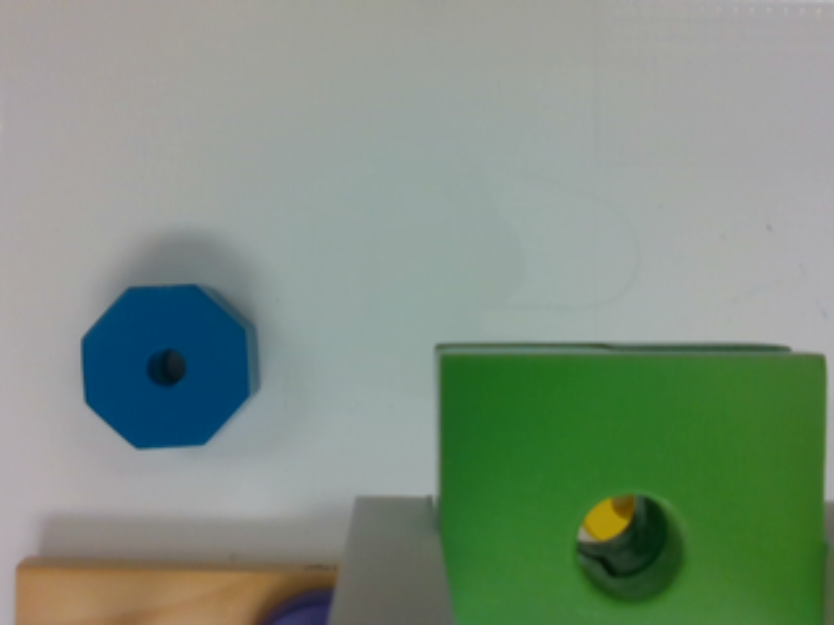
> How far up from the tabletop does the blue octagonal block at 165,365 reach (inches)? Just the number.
1.1
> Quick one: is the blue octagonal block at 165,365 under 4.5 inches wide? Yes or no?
Yes.
